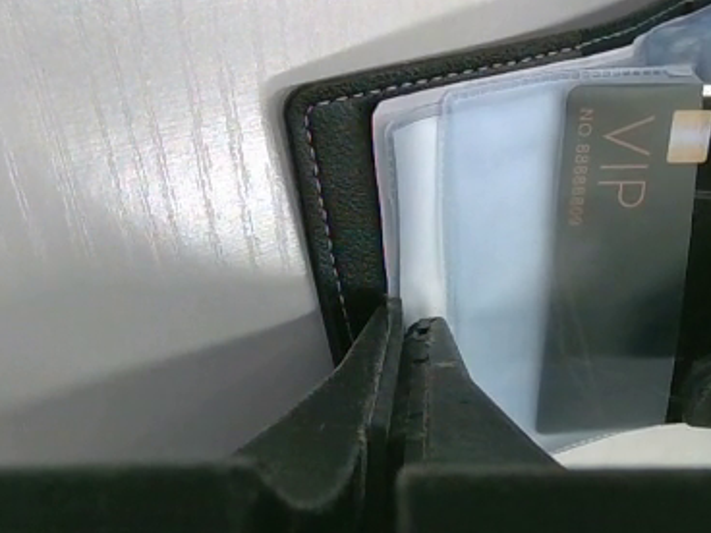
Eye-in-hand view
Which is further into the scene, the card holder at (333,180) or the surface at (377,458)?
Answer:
card holder at (333,180)
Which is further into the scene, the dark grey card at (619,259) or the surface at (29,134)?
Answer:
dark grey card at (619,259)
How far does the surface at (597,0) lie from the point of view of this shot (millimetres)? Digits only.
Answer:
167
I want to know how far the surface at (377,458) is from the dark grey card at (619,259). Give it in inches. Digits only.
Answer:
3.4
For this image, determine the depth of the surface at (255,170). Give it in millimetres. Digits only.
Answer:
129
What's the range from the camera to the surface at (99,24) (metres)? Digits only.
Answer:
0.110
